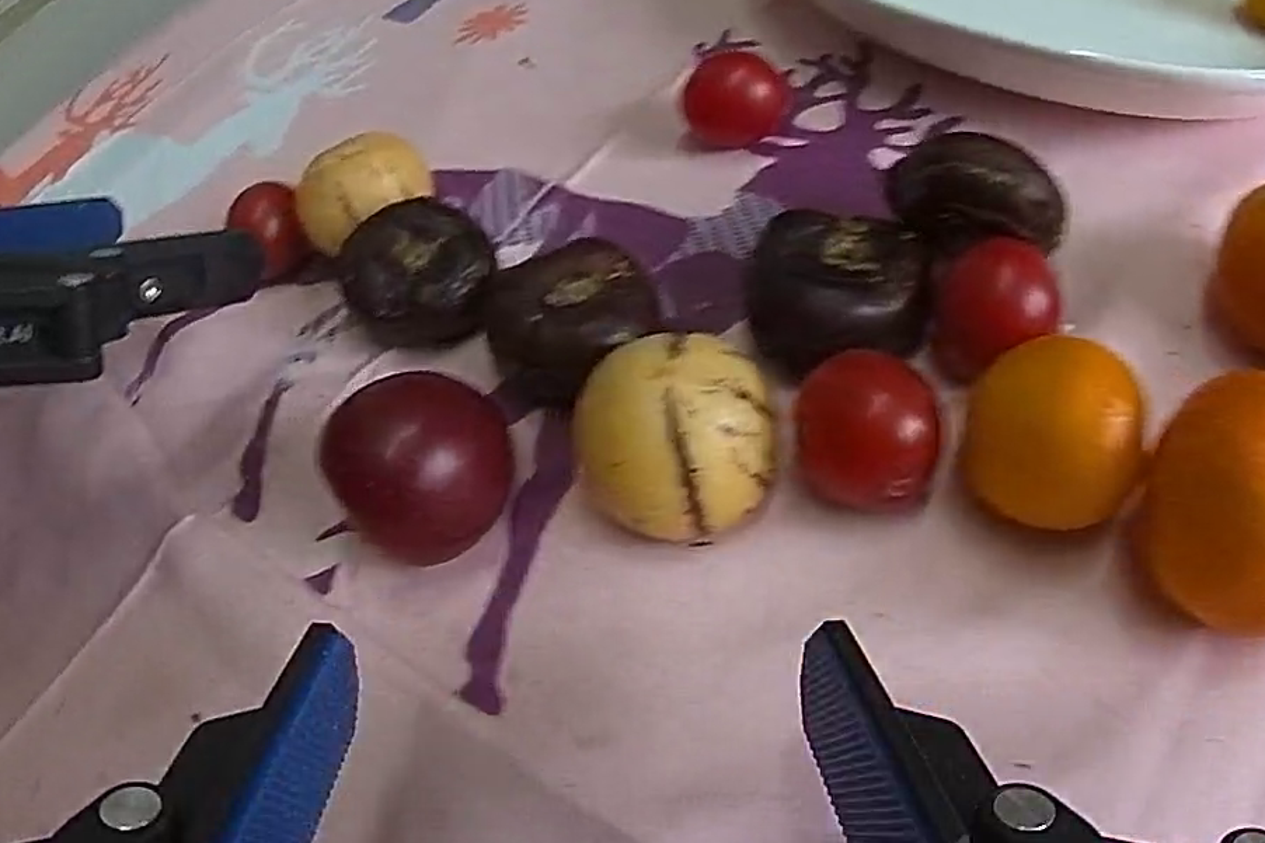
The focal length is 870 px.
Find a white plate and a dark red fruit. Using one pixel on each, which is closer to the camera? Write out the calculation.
White plate: at (1048, 3), depth ≈ 25.9 cm
Dark red fruit: at (417, 453), depth ≈ 15.9 cm
Compare the depths: 15.9 < 25.9
Closer: dark red fruit
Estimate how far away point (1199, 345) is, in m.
0.166
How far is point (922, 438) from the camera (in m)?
0.148
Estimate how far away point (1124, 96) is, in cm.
19.1
